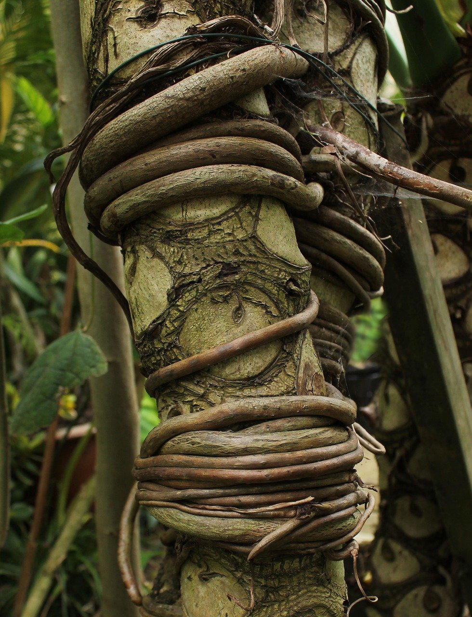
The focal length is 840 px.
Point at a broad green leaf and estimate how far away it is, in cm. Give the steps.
Pixel: (55, 378)
Edge pixels: (12, 430), (90, 337)
Size in the image = √((90 − 12)² + (430 − 337)²) = 121 px
Actual size ≈ 10.0 cm
Depth = focal length × actual size / size in the image = 840 × 10.0 / 121 = 69.4 cm
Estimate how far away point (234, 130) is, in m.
0.472
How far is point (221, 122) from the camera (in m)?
0.473
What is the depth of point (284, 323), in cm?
46.5
